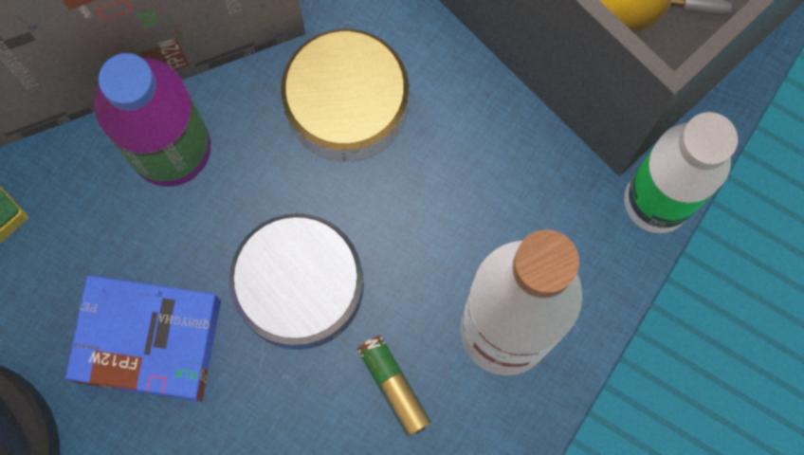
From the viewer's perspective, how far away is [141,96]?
688 mm

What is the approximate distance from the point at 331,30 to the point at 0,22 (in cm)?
22.6

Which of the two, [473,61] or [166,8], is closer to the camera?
[166,8]

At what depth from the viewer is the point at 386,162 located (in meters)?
0.82

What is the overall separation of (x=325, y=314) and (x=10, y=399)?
0.20 meters

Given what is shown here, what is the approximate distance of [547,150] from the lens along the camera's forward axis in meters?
0.82

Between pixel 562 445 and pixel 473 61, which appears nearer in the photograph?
pixel 562 445

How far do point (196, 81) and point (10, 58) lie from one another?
15.4cm

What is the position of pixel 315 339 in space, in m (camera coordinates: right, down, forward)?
(-0.055, 0.071, 0.762)

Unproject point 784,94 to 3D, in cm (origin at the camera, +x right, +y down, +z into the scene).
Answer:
(51.8, -18.0, 164.0)

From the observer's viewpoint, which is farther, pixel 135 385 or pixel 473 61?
pixel 473 61

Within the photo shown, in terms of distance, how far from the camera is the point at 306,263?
77.0 centimetres

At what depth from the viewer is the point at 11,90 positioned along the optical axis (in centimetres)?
74.8

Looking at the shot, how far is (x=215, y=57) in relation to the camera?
0.82 metres

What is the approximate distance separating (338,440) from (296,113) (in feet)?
0.70

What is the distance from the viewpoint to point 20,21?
671 millimetres

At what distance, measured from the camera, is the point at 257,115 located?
0.83 m
